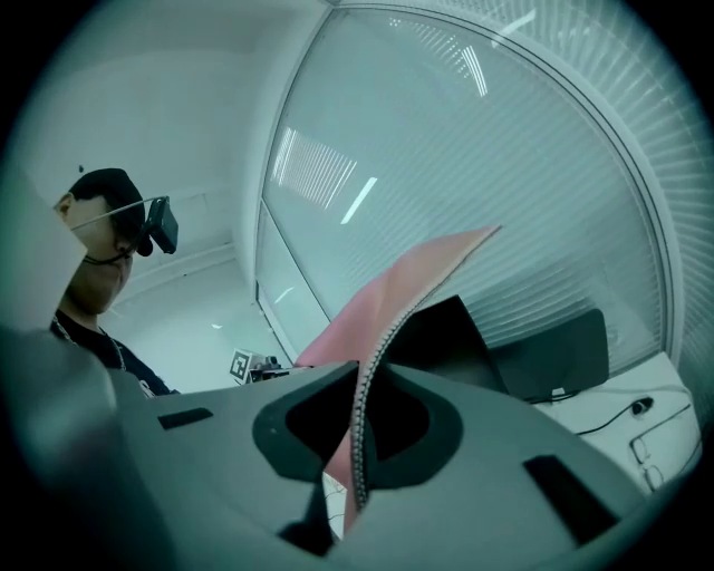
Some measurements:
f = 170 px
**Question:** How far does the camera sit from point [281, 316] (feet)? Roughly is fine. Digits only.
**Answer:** 6

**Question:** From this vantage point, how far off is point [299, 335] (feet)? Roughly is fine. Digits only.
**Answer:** 5

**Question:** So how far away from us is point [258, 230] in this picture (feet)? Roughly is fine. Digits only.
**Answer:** 5

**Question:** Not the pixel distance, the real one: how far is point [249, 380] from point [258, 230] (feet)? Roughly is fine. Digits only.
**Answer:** 5

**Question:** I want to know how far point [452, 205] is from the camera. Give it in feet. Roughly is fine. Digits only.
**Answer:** 1

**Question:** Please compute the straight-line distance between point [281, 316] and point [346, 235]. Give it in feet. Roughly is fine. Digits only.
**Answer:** 5

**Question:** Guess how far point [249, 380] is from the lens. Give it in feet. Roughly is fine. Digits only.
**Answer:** 1

